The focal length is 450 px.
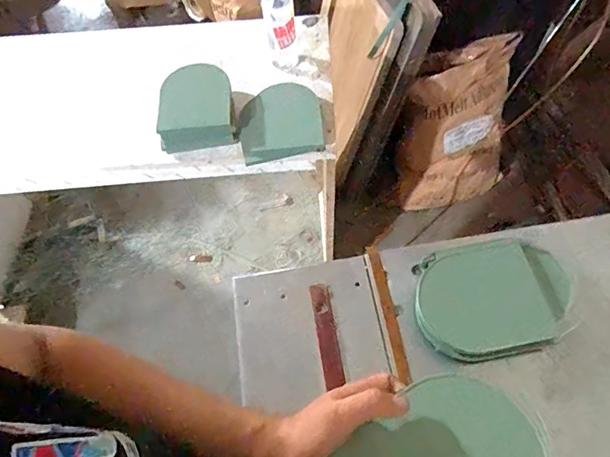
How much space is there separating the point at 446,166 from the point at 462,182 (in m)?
0.091

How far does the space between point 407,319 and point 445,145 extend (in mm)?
954

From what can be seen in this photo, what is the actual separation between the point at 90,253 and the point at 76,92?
0.670 meters

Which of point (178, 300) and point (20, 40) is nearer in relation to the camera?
point (20, 40)

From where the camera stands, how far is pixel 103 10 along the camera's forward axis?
2505 millimetres

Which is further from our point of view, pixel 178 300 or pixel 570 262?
pixel 178 300

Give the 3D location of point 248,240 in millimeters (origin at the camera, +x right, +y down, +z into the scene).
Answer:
(-216, 45, 1739)

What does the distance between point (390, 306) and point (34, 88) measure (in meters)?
1.114

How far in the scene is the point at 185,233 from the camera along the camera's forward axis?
174.1 cm

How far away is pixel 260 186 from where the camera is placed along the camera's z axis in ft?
5.931

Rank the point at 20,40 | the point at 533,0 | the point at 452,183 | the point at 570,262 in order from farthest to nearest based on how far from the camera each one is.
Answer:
the point at 452,183 → the point at 533,0 → the point at 20,40 → the point at 570,262

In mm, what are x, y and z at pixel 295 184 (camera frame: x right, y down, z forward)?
(-36, -173, 1777)

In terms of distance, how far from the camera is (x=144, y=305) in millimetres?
1659

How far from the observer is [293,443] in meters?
0.403

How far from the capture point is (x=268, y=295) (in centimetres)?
72.9

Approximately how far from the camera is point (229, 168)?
4.260 ft

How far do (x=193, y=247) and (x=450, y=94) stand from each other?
3.425ft

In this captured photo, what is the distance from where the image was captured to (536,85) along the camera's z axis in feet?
4.509

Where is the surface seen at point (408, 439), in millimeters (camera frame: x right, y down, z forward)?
(95, 193, 416)

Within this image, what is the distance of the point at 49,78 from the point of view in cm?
120.6

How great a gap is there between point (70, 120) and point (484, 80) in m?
1.213

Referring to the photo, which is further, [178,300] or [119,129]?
[178,300]

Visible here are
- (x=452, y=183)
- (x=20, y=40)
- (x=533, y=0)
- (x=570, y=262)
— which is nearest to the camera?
(x=570, y=262)
